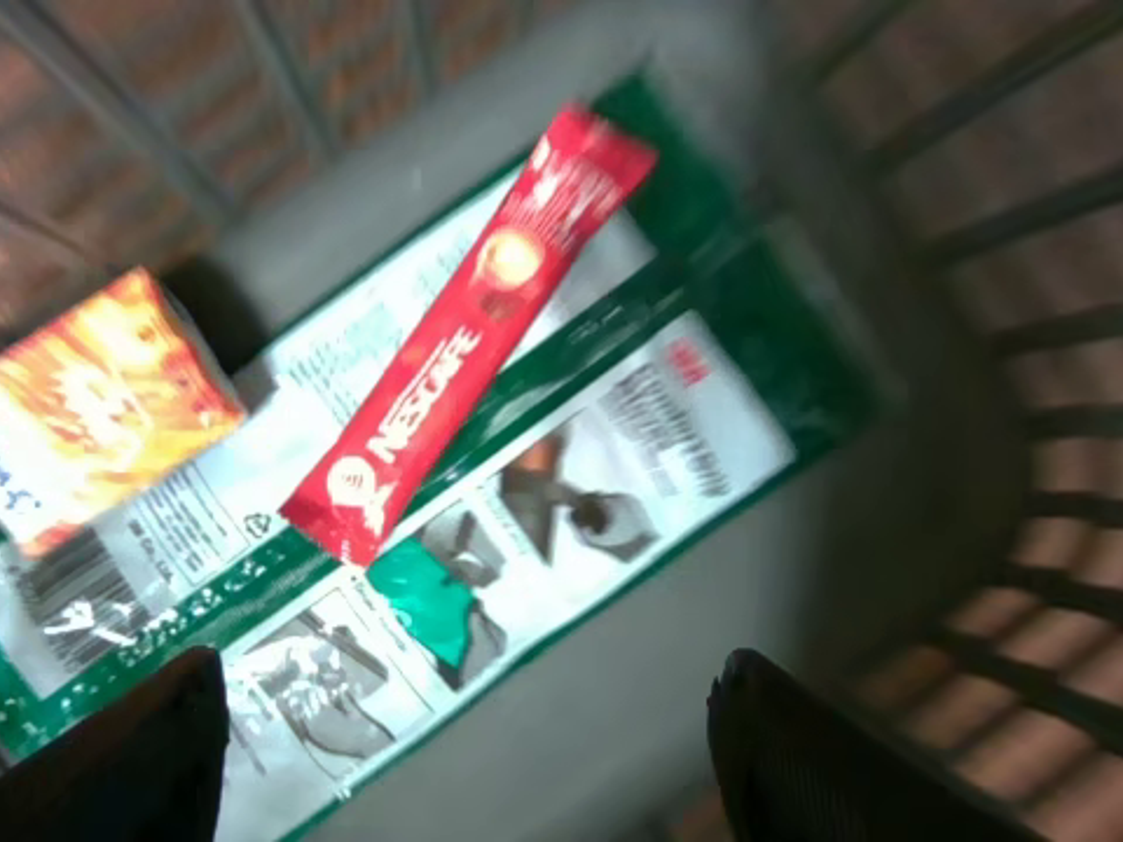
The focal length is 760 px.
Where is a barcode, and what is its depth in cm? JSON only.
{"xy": [87, 609], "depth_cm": 23.7}
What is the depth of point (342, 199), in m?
0.246
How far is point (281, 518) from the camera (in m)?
0.241
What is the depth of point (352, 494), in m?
0.236
